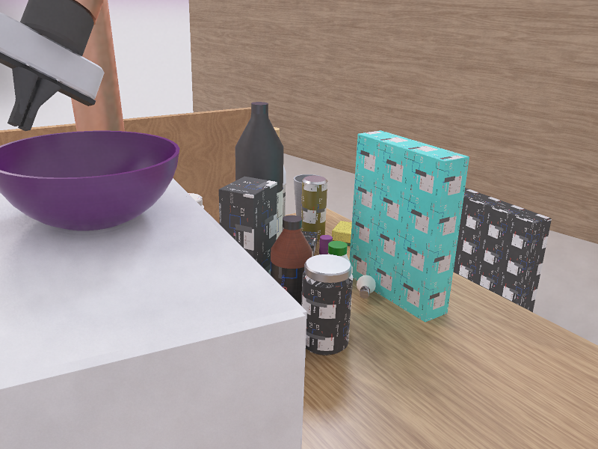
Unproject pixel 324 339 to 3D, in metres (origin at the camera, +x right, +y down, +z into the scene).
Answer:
(0.036, 0.166, 0.847)

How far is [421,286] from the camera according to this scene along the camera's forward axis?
37.38 inches

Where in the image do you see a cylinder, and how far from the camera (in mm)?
(324, 244), 1177 mm

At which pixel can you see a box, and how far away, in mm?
(407,220), 946 mm

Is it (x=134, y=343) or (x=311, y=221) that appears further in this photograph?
(x=311, y=221)

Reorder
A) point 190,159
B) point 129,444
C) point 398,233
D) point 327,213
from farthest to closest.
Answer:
point 190,159 > point 327,213 > point 398,233 > point 129,444

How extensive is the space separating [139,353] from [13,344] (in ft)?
0.224

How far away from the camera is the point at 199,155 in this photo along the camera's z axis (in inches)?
61.84

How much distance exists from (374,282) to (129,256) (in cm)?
67.1

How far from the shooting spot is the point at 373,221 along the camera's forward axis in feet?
3.337

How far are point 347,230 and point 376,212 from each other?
0.238m

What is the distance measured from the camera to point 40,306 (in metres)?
0.349

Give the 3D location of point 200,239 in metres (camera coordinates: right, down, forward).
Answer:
(-0.075, 0.011, 0.448)

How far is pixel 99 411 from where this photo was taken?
305 mm

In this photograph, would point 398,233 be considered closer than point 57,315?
No

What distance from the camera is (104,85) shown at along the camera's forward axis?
887 mm

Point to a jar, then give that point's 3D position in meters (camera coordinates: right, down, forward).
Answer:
(327, 303), at (0.039, 0.111, 0.825)

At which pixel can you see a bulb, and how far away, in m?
(365, 286), 1.017 m

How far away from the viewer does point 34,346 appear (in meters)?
0.310

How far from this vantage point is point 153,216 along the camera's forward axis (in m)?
0.489

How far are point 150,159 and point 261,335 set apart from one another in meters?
0.248
